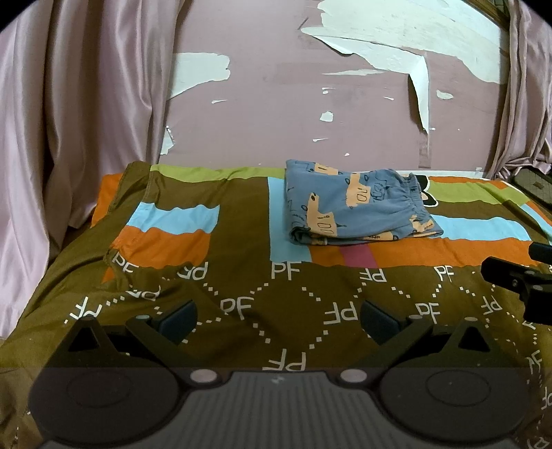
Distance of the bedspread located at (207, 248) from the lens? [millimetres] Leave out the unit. 304
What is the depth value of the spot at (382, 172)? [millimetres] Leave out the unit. 397
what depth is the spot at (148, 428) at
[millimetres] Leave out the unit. 36
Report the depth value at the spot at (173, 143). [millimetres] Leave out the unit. 467
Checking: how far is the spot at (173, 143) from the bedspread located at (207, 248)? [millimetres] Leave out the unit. 293
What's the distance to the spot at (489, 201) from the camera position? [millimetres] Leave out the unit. 437
